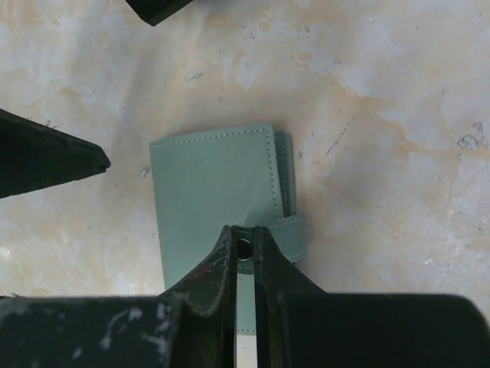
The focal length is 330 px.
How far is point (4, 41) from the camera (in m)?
0.24
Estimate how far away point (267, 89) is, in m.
0.17
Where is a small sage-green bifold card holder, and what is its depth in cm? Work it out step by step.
Position in the image: (222, 170)
Opposite edges: (156, 214), (295, 192)
Span in the image = sqrt((295 - 156)**2 + (214 - 192)**2) = 141 px
True span ~ 7.9 cm
Distance = focal length * true span / span in the image = 330 * 7.9 / 141 = 18.5 cm
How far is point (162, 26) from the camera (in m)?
0.19
